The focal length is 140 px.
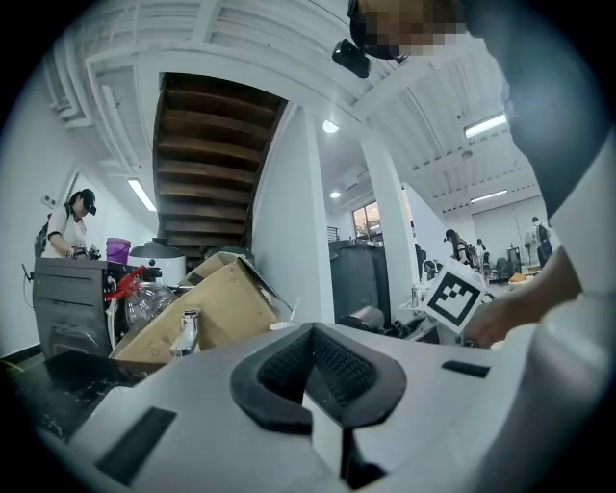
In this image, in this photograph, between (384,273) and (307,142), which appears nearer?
(307,142)

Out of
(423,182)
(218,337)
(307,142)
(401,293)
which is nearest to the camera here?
(218,337)

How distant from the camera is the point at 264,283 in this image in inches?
15.45

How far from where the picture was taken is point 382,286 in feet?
4.716

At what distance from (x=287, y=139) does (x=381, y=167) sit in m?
1.062

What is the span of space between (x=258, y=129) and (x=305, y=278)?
63.50 inches

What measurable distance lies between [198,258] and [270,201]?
61.17 inches

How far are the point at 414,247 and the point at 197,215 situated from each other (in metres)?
2.541

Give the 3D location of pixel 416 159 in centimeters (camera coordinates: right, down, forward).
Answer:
(188.9, -158.3, 200.9)

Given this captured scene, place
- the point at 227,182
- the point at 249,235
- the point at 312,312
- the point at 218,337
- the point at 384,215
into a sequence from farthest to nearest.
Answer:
1. the point at 249,235
2. the point at 227,182
3. the point at 384,215
4. the point at 312,312
5. the point at 218,337

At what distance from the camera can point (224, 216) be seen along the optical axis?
5.904ft

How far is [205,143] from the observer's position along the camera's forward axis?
1.144m

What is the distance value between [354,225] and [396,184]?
16.172ft

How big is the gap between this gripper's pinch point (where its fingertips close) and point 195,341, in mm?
339

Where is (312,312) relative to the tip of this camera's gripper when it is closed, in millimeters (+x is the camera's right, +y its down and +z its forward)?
(5, 356, 766)

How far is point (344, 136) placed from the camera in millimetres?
3146

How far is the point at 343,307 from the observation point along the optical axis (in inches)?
39.02

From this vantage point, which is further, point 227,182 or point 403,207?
point 227,182

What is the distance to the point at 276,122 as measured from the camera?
1.242 meters

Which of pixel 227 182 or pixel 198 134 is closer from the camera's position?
pixel 198 134

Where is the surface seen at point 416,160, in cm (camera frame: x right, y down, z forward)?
(191.0, -158.4, 203.8)

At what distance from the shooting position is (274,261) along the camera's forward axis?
1440 mm

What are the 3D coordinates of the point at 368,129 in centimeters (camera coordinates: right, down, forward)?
(67.3, -138.0, 134.6)

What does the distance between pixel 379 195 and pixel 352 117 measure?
90.5 cm

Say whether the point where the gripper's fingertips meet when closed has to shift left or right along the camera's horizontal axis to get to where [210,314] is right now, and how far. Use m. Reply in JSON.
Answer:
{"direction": "left", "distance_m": 0.268}

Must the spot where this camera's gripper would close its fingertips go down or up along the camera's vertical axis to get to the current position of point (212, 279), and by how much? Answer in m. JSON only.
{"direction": "down", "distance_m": 0.028}

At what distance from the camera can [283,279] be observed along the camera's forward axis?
4.122 feet
